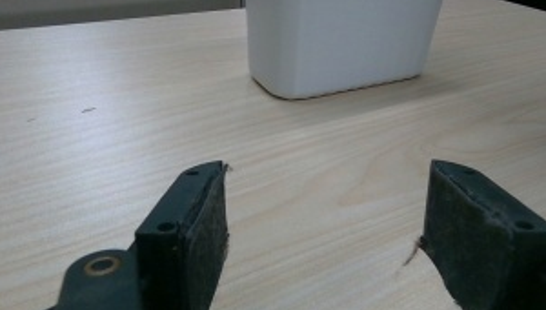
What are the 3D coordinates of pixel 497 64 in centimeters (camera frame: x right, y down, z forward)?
(20.9, -8.4, 35.4)

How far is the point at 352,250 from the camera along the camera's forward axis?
0.17 meters

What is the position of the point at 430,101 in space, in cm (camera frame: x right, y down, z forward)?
(11.6, -4.0, 28.6)

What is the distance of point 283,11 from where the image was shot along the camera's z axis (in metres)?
0.24

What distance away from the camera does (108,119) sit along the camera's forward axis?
25.0 cm

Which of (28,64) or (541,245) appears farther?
(28,64)

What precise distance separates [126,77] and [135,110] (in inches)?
2.17

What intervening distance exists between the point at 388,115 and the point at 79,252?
199 mm

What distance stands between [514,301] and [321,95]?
0.23 meters

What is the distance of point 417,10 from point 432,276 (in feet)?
0.65

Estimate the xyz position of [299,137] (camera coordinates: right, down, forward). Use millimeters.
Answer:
(16, -10, 239)

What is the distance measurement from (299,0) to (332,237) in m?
0.14

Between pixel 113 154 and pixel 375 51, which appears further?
pixel 375 51

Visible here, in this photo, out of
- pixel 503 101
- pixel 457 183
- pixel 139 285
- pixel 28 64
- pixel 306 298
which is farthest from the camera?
pixel 28 64

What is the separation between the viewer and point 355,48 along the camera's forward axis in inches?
10.70

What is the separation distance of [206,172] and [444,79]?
284mm

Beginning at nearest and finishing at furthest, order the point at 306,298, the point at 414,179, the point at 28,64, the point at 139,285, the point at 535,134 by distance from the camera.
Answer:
the point at 139,285 → the point at 306,298 → the point at 414,179 → the point at 535,134 → the point at 28,64

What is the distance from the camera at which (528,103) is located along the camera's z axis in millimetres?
289

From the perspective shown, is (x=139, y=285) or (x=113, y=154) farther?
(x=113, y=154)

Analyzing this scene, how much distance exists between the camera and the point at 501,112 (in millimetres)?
276

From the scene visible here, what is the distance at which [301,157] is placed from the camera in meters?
0.22

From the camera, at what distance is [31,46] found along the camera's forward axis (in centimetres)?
34.5

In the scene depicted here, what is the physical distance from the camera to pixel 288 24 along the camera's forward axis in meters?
0.24
